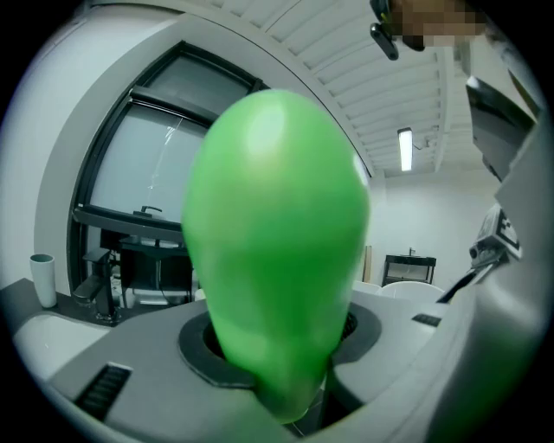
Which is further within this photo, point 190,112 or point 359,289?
point 359,289

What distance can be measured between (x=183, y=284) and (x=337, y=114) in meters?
2.543

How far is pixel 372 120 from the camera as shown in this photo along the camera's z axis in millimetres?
1476

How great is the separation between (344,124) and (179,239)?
238.3 centimetres

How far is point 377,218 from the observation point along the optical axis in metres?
2.577

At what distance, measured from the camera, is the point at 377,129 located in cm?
160.1

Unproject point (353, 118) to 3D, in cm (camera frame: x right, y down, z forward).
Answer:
(118.0, -157.4, 157.6)

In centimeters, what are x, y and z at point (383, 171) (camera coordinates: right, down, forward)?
(261.2, -118.9, 263.7)

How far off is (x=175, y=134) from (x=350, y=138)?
7.545 feet

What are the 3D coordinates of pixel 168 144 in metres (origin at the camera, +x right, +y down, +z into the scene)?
(-0.720, -0.490, 0.637)

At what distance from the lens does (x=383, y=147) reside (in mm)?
1957

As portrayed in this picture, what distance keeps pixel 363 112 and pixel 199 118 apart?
7.014 feet

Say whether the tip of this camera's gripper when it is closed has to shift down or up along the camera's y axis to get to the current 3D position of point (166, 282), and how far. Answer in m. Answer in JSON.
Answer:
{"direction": "down", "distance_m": 0.386}

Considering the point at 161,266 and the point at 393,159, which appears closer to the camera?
the point at 161,266

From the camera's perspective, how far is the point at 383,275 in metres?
2.310

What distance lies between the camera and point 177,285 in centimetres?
73.6

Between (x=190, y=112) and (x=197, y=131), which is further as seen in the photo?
(x=197, y=131)

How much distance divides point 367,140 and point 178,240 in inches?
119.36

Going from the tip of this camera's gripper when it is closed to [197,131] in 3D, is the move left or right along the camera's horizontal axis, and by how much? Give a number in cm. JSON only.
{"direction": "left", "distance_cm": 59.1}

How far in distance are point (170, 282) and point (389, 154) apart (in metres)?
3.818

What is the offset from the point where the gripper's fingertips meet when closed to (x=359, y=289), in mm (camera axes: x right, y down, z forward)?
(936, 761, 1154)

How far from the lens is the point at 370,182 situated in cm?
277.6

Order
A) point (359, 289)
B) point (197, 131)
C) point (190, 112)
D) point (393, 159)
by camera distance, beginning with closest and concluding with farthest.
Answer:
point (190, 112), point (197, 131), point (359, 289), point (393, 159)

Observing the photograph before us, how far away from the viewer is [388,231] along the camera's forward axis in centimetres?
247.4

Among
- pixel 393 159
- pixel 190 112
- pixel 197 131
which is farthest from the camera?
pixel 393 159

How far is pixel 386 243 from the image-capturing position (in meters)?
2.461

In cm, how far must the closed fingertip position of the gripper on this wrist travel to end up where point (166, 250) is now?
97.6
